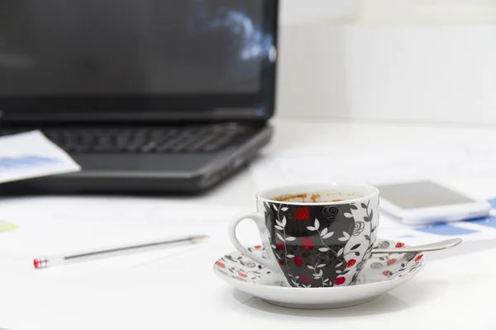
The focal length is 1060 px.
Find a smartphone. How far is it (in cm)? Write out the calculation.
Position in the image: (429, 203)
Endpoints: (380, 198), (489, 209)
Apparent size = sqrt((489 - 380)^2 + (209 - 198)^2) = 110 px
True size: about 9.3 cm
Distance = focal length * true size / apparent size = 1060 * 9.3 / 110 = 89.6 cm
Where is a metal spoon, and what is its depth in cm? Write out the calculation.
Position in the image: (420, 247)
Endpoints: (372, 252), (460, 242)
Apparent size = sqrt((460 - 372)^2 + (252 - 242)^2) = 89 px
True size: about 6.2 cm
Distance = focal length * true size / apparent size = 1060 * 6.2 / 89 = 73.8 cm
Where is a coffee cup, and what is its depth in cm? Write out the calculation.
Position in the image: (315, 232)
Endpoints: (231, 240), (376, 227)
Apparent size = sqrt((376 - 231)^2 + (240 - 227)^2) = 146 px
True size: about 9.8 cm
Distance = focal length * true size / apparent size = 1060 * 9.8 / 146 = 71.2 cm
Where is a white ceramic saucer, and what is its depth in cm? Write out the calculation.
Position in the image: (321, 297)
Endpoints: (215, 272), (418, 272)
Apparent size = 418 - 215 = 203 px
True size: about 13.5 cm
Distance = focal length * true size / apparent size = 1060 * 13.5 / 203 = 70.5 cm
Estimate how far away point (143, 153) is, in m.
1.09
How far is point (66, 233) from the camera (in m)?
0.89
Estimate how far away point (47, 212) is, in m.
0.97
